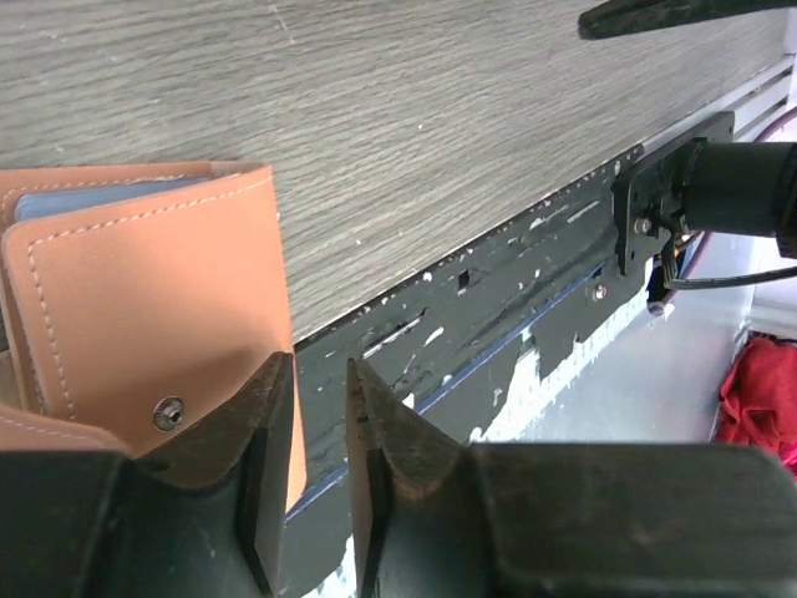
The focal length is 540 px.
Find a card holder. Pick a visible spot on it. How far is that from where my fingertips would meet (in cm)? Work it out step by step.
Where the fingertips would meet: pixel (316, 367), depth: about 14.9 cm
Card holder: pixel (141, 280), depth: about 12.0 cm
Forward = object depth - fingertip depth = 12.0 - 14.9 = -2.9 cm
Right of the fingertips: about -3.9 cm
Down from the fingertips: about -2.3 cm
Straight-line distance = sqrt(forward^2 + right^2 + down^2) = sqrt((-2.9)^2 + (-3.9)^2 + (-2.3)^2) = 5.4 cm
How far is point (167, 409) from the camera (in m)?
0.129
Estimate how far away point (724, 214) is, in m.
0.357
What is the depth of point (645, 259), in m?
0.371
